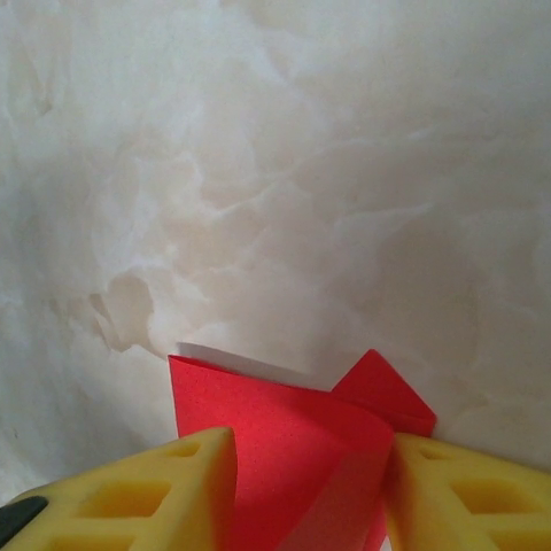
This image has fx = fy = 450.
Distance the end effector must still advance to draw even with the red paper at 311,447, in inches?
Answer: 0.3 inches
